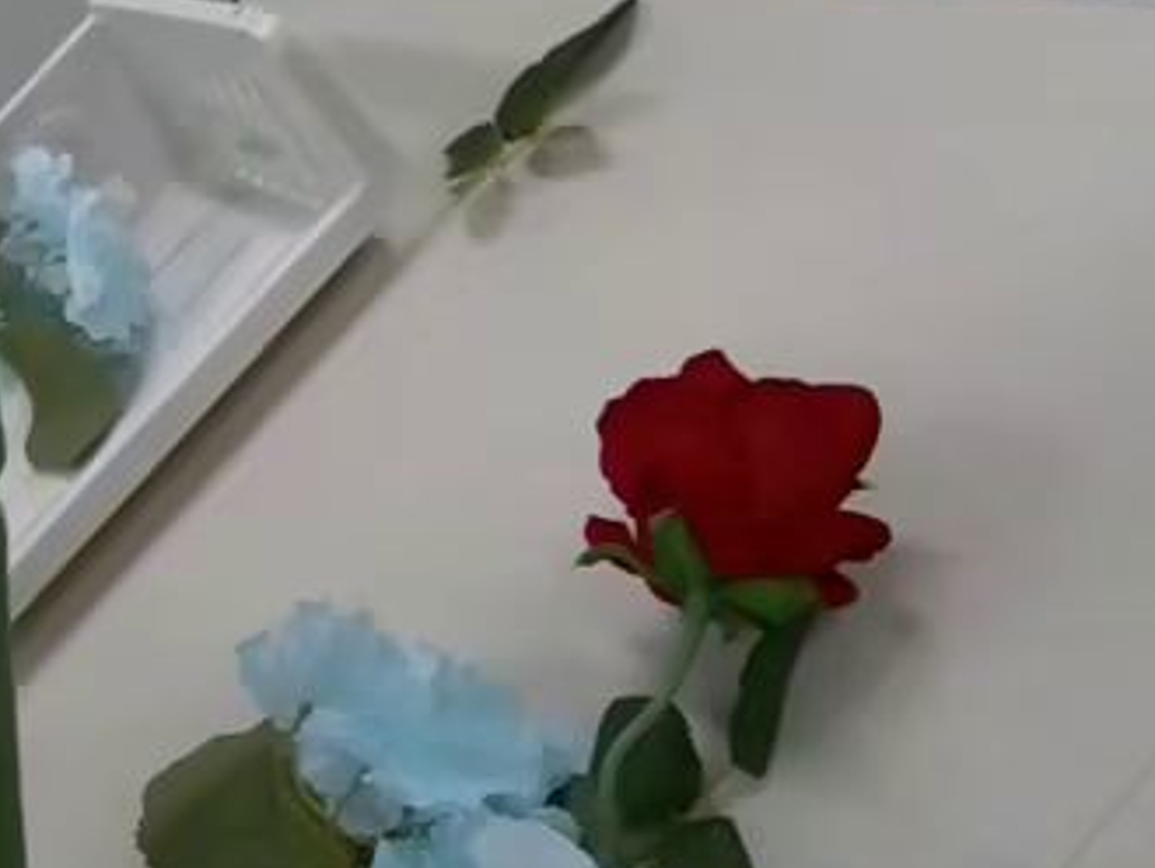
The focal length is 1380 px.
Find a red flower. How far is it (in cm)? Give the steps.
Pixel: (754, 477)
Opposite edges: (602, 441), (845, 496)
Apparent size = √((845 - 602)² + (496 - 441)²) = 249 px
True size ≈ 7.1 cm
Depth = focal length · true size / apparent size = 1380 · 7.1 / 249 = 39.3 cm
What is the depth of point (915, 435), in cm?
44.0
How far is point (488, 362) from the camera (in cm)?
59.5
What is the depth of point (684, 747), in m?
0.403
